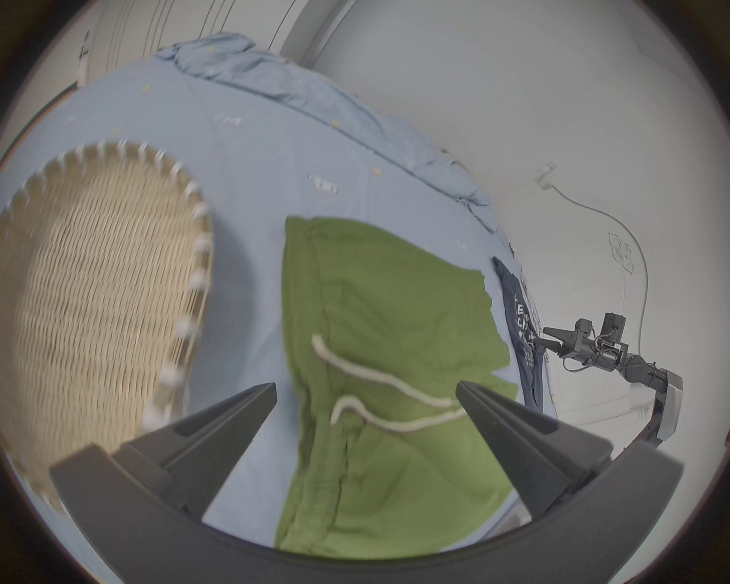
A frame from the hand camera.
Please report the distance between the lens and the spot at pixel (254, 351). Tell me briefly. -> Close to 14.8 cm.
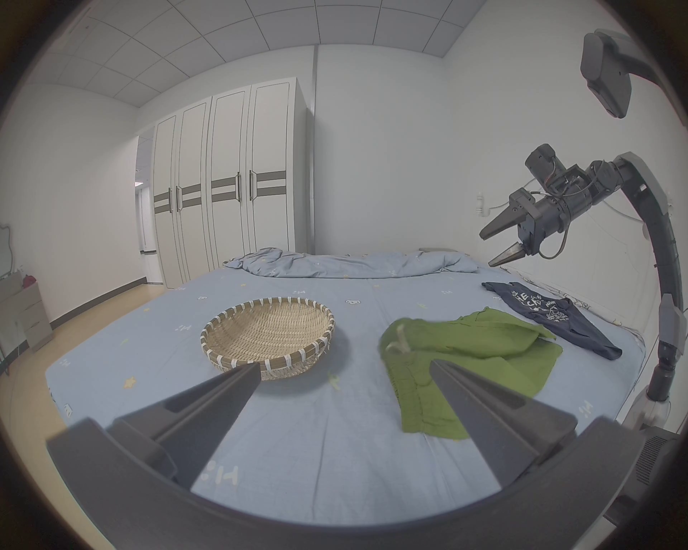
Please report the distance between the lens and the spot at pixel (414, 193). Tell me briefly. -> Close to 178.8 cm.
